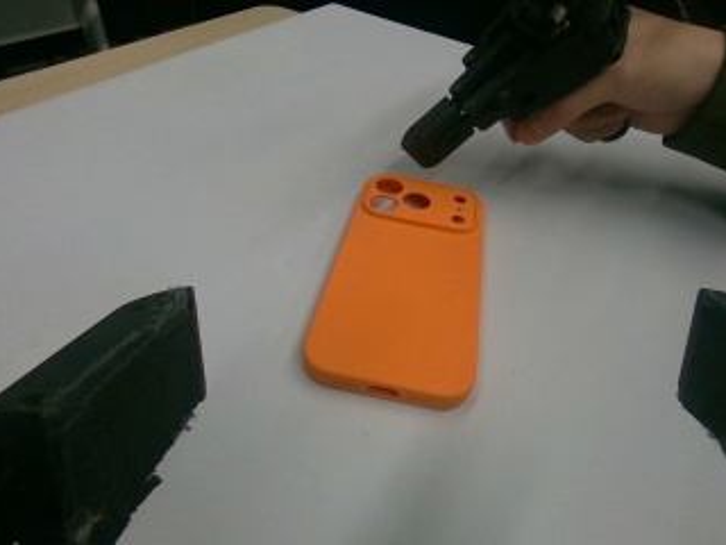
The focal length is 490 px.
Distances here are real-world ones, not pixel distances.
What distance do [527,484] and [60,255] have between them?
0.795 ft

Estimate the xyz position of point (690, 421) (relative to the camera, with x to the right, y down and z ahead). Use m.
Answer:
(0.148, 0.067, 0.210)

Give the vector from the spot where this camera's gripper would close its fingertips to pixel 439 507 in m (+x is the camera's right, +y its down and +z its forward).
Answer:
(0.010, 0.078, 0.065)

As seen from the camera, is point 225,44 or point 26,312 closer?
point 26,312

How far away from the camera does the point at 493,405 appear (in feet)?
0.69

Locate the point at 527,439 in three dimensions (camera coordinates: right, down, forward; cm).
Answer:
(6.8, 6.9, 19.9)

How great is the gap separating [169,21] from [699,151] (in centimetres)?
235.0

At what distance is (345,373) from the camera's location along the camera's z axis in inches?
7.96

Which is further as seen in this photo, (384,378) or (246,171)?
(246,171)

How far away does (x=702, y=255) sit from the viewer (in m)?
0.30

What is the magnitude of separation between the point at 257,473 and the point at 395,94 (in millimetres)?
334

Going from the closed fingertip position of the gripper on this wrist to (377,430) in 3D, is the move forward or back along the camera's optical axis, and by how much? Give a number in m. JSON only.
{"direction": "forward", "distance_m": 0.085}

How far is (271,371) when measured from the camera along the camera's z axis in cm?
21.5

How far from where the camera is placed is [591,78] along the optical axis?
255 mm

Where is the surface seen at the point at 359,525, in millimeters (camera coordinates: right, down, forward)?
(-1, 88, 172)

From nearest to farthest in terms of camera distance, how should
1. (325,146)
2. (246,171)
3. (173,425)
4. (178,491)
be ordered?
(173,425)
(178,491)
(246,171)
(325,146)

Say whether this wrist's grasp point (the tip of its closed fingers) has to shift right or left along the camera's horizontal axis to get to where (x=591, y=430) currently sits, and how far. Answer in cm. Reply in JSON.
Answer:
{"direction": "right", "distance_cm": 8.0}

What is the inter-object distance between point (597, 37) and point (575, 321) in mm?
144

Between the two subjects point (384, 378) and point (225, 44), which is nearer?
point (384, 378)

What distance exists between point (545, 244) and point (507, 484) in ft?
0.51

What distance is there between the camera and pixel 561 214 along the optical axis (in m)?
0.32

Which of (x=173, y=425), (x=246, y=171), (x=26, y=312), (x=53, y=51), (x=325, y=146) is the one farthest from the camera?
(x=53, y=51)

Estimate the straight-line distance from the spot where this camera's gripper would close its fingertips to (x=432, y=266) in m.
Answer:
0.14

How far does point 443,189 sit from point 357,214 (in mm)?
60

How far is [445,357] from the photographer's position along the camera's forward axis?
8.34 inches

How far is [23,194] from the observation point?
11.32 inches

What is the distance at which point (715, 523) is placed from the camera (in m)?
0.18
